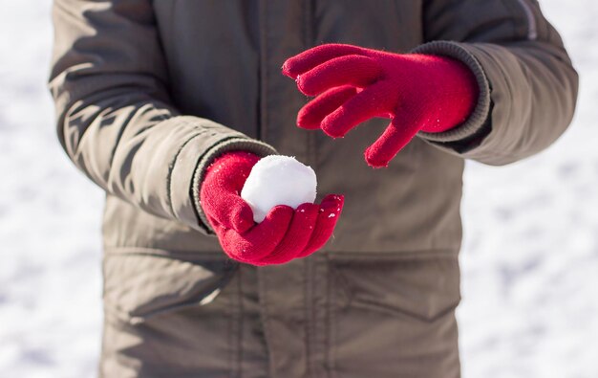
point-to-point distance the ribbed cuff near x=481, y=99–the red glove near x=380, y=94 - 15 cm
the white snowball near x=278, y=185 distance to camera - 112 cm
distance camera to the point at x=222, y=12 - 138 cm
distance between the point at x=265, y=51 and the glove finger near x=317, y=57 - 23 cm
3D distance between the white snowball near x=278, y=185 and the jacket pocket near x=160, y=283 - 31 cm
the glove finger near x=317, y=57 camera depth - 114 cm
depth of the ribbed cuff near x=481, y=99 - 123 cm
depth reading for the jacket pocket near x=160, y=283 - 139 cm
